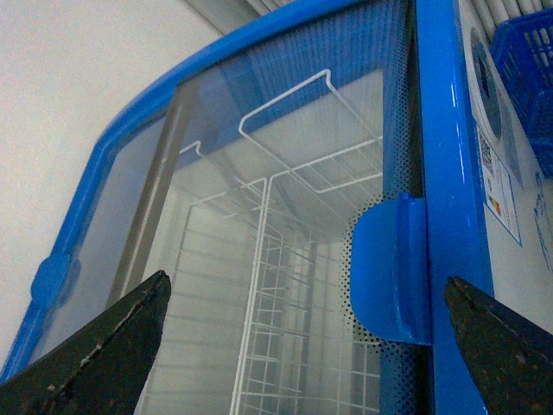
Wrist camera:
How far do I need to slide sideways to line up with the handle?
4.9 centimetres to the right.
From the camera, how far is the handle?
The depth is 17.6 centimetres.
